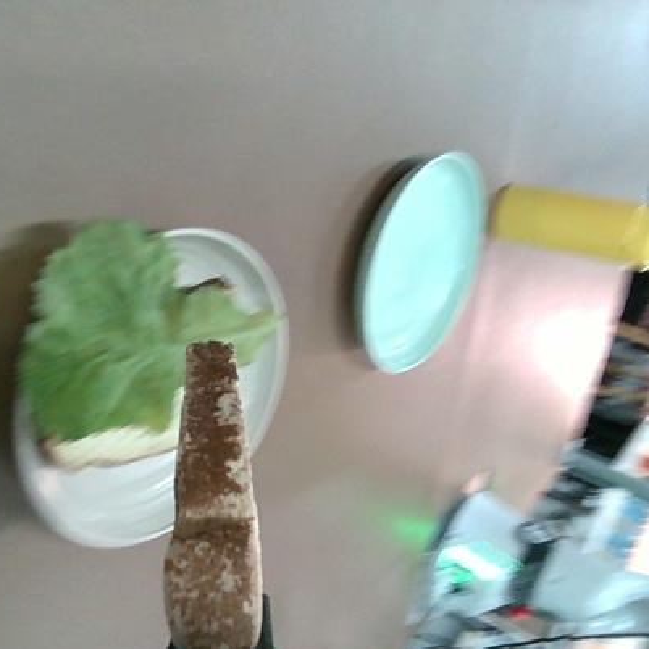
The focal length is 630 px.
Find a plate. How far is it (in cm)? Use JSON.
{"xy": [422, 246], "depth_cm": 59.5}
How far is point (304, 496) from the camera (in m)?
0.604
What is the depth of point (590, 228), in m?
0.646
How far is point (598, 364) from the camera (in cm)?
150.7
